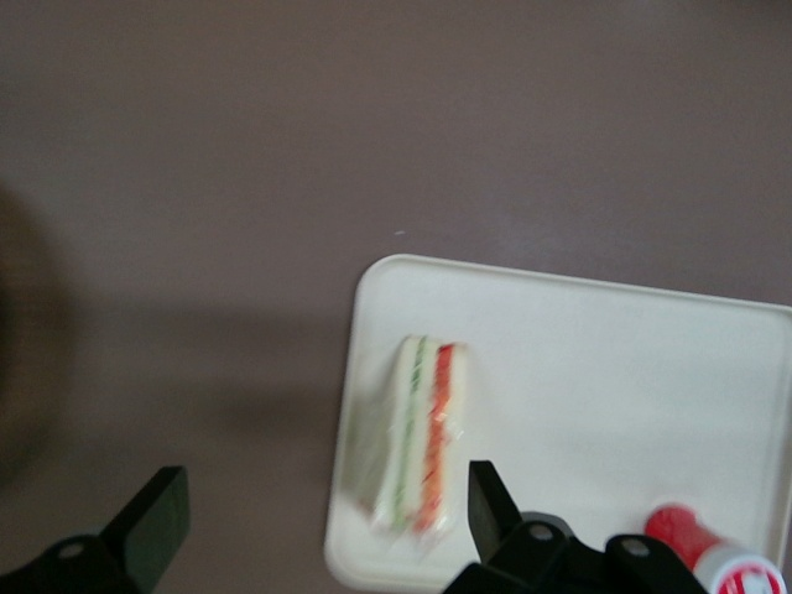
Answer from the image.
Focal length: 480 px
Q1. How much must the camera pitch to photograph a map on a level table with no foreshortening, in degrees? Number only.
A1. 3

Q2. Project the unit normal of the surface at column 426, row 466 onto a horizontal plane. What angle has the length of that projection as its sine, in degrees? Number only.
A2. 42

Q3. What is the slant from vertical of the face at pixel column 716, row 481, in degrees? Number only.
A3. 90

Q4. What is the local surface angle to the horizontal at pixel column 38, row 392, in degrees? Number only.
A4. 1

